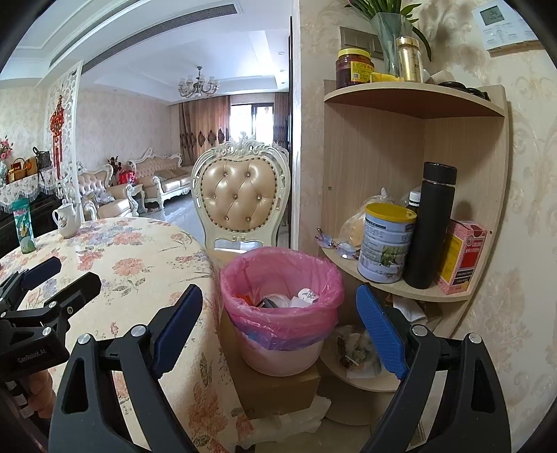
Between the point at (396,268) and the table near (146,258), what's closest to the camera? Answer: Looks like the point at (396,268).
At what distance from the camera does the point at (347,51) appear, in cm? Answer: About 32.1 centimetres.
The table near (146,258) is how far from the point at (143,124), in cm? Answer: Roughly 487.5 centimetres in a straight line.
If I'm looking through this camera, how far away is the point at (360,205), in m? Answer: Somewhere near 0.520 metres.
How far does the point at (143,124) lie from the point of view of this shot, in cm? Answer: Somewhere near 368.8 centimetres.
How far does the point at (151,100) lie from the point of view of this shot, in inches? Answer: 147.4 inches from the camera.
